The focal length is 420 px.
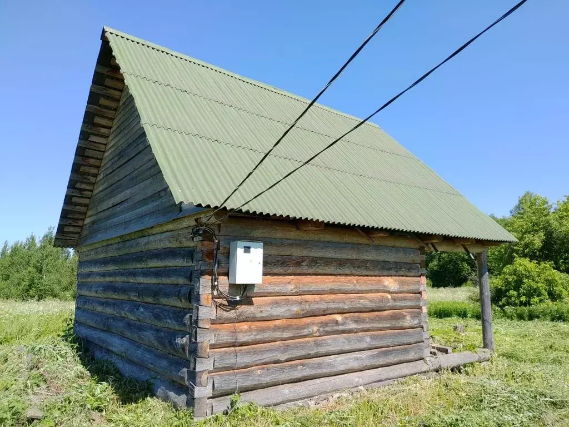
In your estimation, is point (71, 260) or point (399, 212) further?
point (71, 260)

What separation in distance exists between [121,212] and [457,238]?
24.0 feet

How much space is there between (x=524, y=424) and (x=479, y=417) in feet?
1.93

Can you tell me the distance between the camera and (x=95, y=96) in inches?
357

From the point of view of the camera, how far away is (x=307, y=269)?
7.08 m

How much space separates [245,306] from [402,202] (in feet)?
15.2

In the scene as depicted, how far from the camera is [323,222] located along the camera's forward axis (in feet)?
22.2

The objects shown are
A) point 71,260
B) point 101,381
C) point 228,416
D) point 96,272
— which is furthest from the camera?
point 71,260

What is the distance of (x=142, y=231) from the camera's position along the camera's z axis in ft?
25.7

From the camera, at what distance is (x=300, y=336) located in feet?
22.7

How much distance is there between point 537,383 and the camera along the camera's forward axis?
7.51 metres

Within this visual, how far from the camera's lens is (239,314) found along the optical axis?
625 cm

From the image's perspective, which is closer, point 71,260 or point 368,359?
point 368,359

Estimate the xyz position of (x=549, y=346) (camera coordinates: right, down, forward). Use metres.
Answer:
(7.14, 3.57, 11.44)

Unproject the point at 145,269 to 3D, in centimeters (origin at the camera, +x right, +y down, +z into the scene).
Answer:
(-246, 100, 751)

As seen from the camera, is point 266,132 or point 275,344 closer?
point 275,344

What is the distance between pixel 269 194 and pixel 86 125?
544 cm

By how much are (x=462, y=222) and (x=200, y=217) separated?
6.60 meters

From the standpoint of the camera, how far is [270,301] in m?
6.62

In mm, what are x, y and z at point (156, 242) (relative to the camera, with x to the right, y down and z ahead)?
(-2182, 499, 7270)

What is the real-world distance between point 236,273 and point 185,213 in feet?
3.76

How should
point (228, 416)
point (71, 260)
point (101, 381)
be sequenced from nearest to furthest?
point (228, 416), point (101, 381), point (71, 260)

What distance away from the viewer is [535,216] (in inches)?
1196
